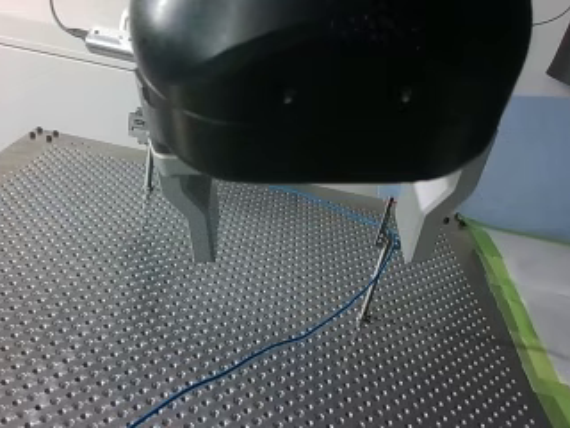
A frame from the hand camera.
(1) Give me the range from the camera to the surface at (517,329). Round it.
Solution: 73 cm
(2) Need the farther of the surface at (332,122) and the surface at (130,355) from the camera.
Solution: The surface at (130,355)
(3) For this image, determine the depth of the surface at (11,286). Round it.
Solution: 59 cm
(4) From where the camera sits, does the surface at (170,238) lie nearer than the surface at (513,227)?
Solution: Yes
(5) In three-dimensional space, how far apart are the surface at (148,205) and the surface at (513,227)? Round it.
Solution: 78 cm
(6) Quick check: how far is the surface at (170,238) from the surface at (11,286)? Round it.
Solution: 22 cm
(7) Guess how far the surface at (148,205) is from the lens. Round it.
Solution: 83 cm
